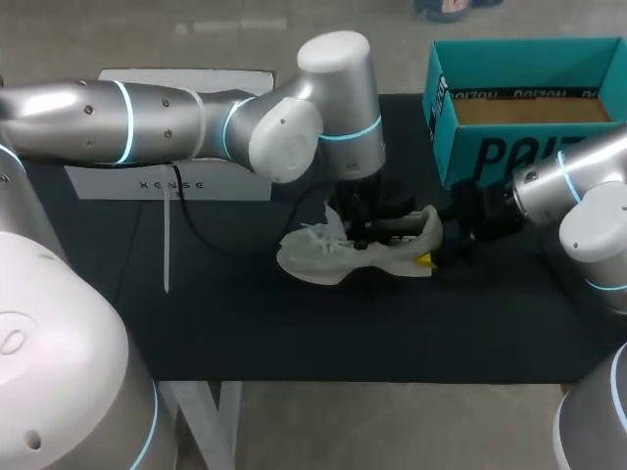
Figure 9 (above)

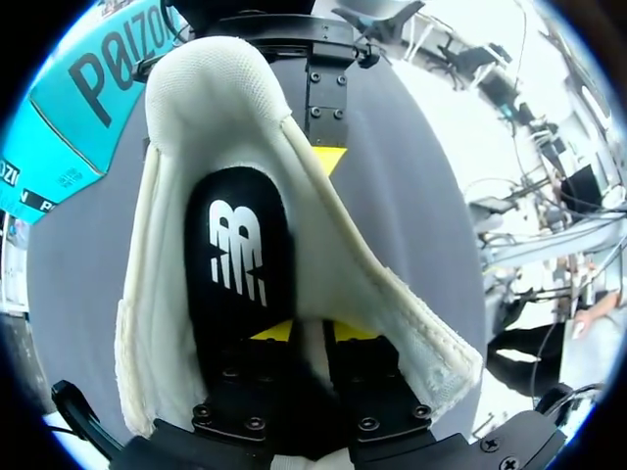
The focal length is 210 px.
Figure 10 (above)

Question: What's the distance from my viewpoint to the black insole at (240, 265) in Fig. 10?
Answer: 100 mm

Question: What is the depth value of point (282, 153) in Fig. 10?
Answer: 69 mm

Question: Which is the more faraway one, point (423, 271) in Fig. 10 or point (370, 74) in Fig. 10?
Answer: Point (370, 74) in Fig. 10

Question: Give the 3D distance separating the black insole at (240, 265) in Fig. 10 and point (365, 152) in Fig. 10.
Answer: 149 mm

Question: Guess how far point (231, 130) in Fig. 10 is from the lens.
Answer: 72 mm

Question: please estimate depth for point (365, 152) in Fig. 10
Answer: 177 mm

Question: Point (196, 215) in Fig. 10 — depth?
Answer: 91 mm

